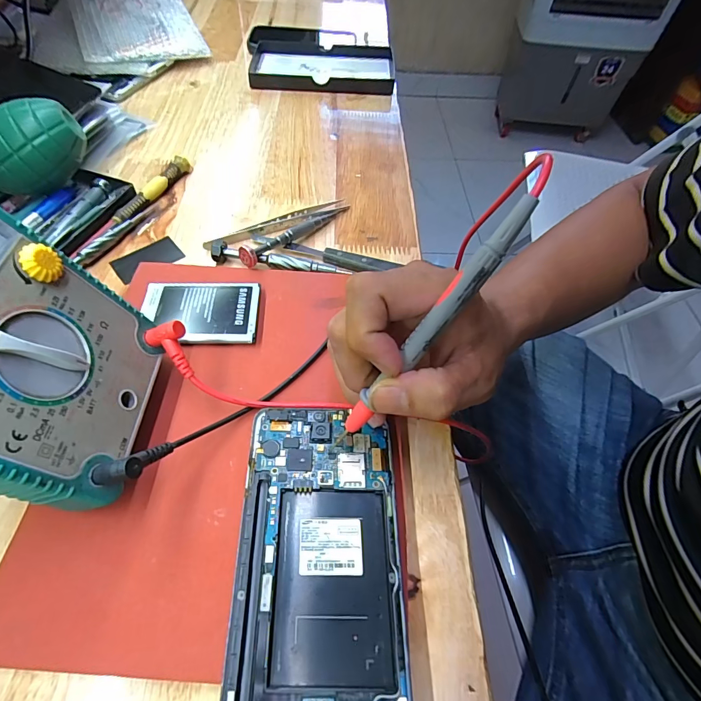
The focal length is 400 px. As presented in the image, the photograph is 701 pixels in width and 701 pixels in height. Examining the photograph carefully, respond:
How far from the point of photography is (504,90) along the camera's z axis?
1.86m

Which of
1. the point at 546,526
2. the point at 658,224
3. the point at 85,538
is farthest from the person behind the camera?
the point at 546,526

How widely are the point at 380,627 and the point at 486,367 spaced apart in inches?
5.04

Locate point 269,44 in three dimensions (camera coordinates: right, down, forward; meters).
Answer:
(-0.113, -0.414, 0.547)

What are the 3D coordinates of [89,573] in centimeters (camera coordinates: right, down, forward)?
(-12.4, 10.5, 17.8)

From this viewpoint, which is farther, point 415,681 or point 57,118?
point 57,118

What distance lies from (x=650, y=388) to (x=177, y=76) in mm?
1247

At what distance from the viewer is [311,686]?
16.3 centimetres

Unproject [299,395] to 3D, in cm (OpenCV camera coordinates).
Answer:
(-3.3, 2.8, 24.3)

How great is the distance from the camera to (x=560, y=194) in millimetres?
1051

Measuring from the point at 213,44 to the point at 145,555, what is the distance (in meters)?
0.66

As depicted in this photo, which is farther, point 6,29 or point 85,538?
point 6,29

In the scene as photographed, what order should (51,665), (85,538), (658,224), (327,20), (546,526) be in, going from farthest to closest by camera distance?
(327,20) → (546,526) → (658,224) → (85,538) → (51,665)

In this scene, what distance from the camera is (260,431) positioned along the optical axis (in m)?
0.22

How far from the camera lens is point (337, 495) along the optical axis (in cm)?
20.9

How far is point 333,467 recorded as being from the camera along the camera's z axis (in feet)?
0.70

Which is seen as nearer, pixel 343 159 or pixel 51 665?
pixel 51 665

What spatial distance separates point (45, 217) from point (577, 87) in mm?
2203

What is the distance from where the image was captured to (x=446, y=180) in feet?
5.87

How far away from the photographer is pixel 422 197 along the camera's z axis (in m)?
1.67

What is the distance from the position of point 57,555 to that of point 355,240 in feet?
0.95

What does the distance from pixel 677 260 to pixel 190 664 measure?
38.8cm

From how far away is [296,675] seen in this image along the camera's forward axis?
165mm
